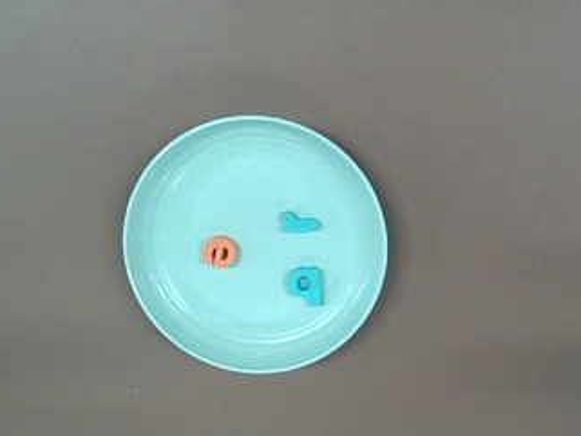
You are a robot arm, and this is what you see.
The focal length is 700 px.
Let me know whether the round pale mint-green shallow plate exceeds 300 mm in width.
A. Yes B. No
B.
depth from camera for the round pale mint-green shallow plate
A. 289 mm B. 157 mm C. 535 mm
C.
